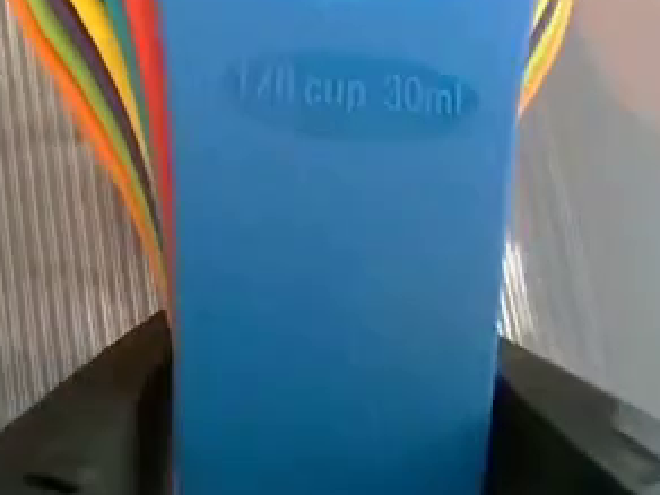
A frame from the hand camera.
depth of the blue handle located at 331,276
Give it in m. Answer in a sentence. The distance between the lens and the blue handle located at 331,276 is 0.070 meters.
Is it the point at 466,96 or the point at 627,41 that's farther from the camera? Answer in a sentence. Of the point at 466,96 and the point at 627,41, the one sitting further away is the point at 627,41.
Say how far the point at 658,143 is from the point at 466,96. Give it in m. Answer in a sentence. The point at 466,96 lies at a distance from the point at 658,143 of about 0.099 meters.
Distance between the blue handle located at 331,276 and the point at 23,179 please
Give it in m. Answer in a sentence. In the real scene, the blue handle located at 331,276 and the point at 23,179 are separated by 0.093 meters, point to point.
